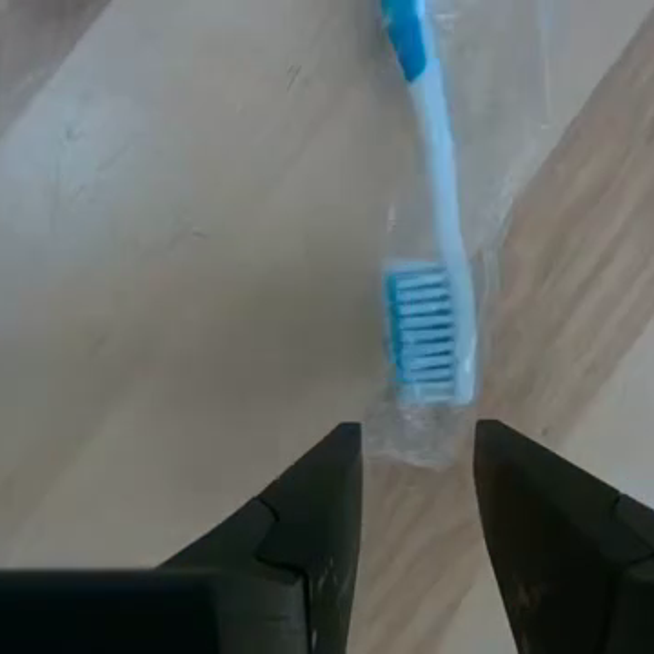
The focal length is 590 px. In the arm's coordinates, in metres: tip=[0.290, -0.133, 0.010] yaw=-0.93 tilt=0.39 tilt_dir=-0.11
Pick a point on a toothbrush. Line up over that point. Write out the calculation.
Toothbrush: at (426, 284)
Spot straight below the gripper: (393, 414)
Offset right in the image ≈ 0.002 m
Offset up in the image ≈ 0.028 m
Image right, in the arm's axes = (cos(yaw), sin(yaw)) = (cos(-0.93), sin(-0.93)) = (0.598, -0.802)
Image up, in the arm's axes = (-sin(yaw), cos(yaw)) = (0.802, 0.598)
Move = offset right × image right + offset up × image up = 0.002 × (0.598, -0.802) + 0.028 × (0.802, 0.598) = (0.024, 0.015) m
Target = tip + move = (0.290, -0.133) + (0.024, 0.015) = (0.314, -0.118) m
Length of the move = √(0.024² + 0.015²) = 0.028 m
Lined up before moving (within 0.02 m)? 0.028 ≥ 0.02, so no
